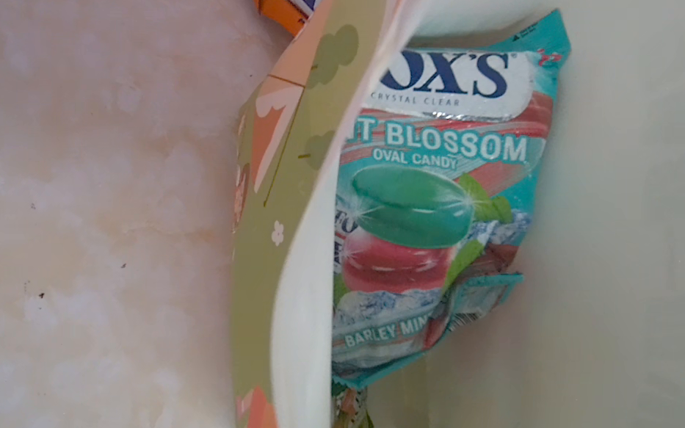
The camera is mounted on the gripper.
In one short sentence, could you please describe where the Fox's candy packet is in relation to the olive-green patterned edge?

The Fox's candy packet is next to the olive-green patterned edge, partly hidden behind it.

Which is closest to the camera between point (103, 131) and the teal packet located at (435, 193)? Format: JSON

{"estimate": "teal packet located at (435, 193)"}

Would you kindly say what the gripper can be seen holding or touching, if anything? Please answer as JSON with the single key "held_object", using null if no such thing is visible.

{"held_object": null}

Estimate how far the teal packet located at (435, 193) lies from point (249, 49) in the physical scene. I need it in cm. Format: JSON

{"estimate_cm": 18.5}

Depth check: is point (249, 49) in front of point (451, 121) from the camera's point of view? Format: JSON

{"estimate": false}

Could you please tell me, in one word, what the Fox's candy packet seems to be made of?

Plastic

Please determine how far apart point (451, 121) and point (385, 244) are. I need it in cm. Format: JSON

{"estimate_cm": 5.3}

